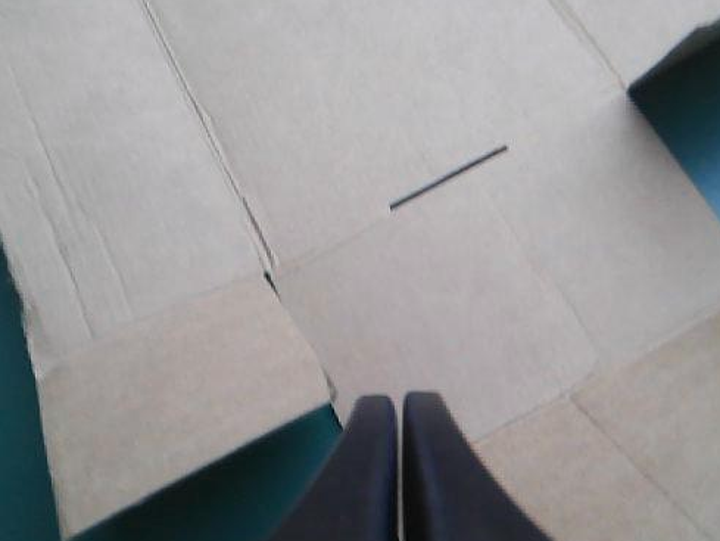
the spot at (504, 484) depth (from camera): 276mm
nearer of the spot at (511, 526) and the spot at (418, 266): the spot at (511, 526)
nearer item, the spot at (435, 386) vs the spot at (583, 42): the spot at (435, 386)
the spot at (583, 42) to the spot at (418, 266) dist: 134mm
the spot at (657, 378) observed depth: 283mm
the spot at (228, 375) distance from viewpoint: 264mm
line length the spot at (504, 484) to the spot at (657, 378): 74mm
